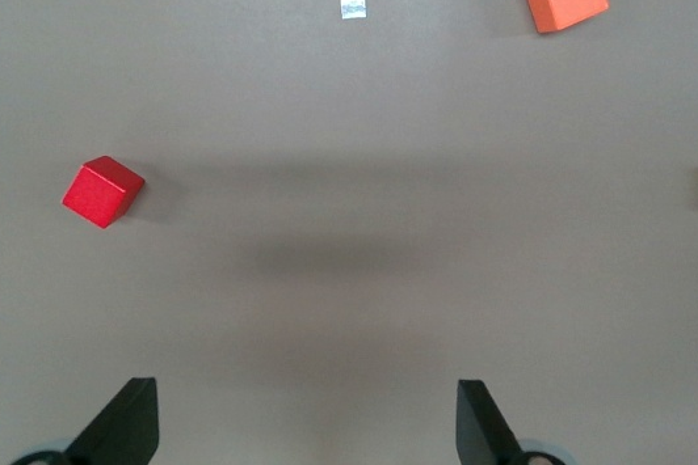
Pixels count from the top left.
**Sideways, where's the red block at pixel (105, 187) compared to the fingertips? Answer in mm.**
left 218 millimetres

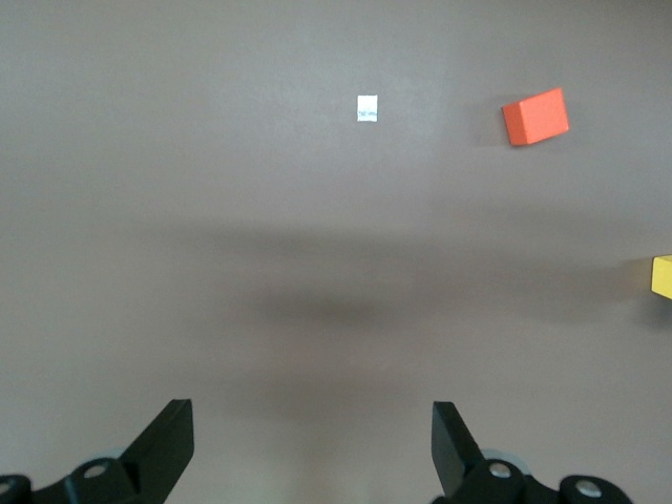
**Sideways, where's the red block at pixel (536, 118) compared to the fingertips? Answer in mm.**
right 234 millimetres

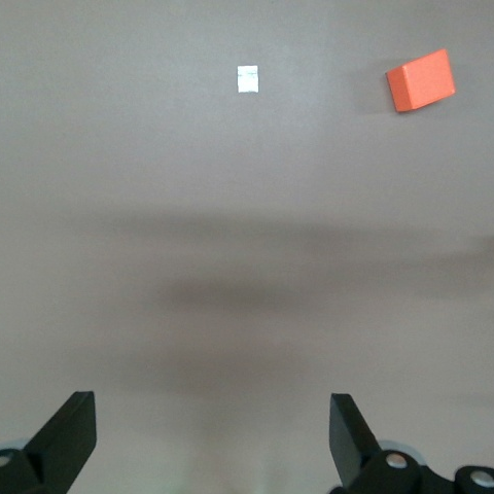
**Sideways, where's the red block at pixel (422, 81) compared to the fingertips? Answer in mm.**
right 213 millimetres

